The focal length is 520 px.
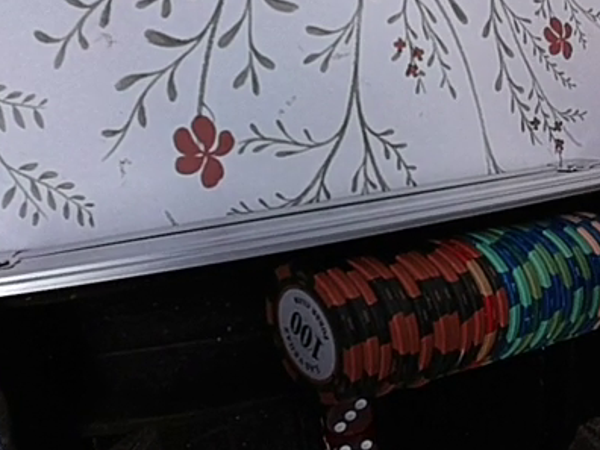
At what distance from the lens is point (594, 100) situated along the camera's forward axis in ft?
0.540

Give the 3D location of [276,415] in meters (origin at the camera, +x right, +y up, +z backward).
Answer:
(-0.008, -0.059, -0.153)

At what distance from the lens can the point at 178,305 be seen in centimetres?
14.7

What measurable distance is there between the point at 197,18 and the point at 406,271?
0.089 metres

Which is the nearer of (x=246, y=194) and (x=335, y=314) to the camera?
(x=335, y=314)

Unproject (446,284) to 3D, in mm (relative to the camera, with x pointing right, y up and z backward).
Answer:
(36, -15, -125)

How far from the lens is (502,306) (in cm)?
12.5

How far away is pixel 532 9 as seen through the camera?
0.501 feet

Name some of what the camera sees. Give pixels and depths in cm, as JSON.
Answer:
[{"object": "open case", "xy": [284, 234], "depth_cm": 12.1}]

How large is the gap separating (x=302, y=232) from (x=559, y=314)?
0.075m

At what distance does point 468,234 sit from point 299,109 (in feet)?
0.196

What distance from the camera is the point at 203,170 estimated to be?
0.145 meters

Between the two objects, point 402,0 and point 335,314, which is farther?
point 402,0

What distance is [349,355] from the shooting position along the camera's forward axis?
0.393 feet

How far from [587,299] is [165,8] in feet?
0.474

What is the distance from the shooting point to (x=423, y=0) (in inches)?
5.73

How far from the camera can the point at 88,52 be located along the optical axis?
0.132 meters
